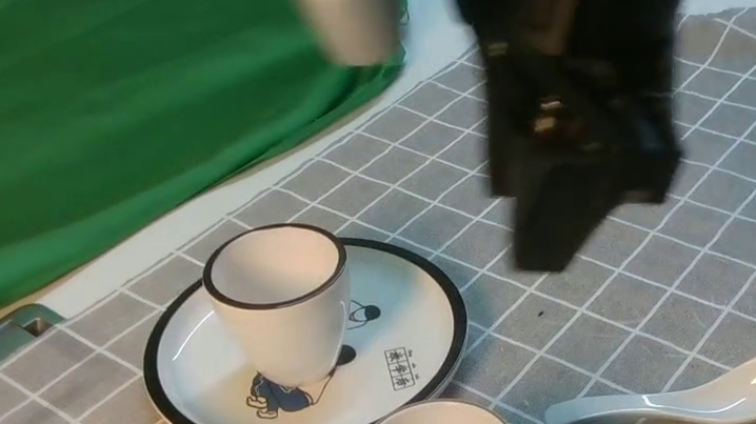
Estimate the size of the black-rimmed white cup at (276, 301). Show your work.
Real size ≈ 9.2 cm
Endpoints: (276, 224), (276, 384)
Size in pixels = 384 - 224 = 160 px
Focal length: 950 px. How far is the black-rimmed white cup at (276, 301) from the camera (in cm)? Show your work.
Distance from the camera = focal length × real size / size in pixels = 950 × 9.2 / 160 = 54.6 cm
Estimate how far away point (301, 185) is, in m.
0.734
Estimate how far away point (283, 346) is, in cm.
51.9
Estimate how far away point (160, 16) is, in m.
0.663
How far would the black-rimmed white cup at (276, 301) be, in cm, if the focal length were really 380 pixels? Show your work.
Distance from the camera = focal length × real size / size in pixels = 380 × 9.2 / 160 = 21.8 cm
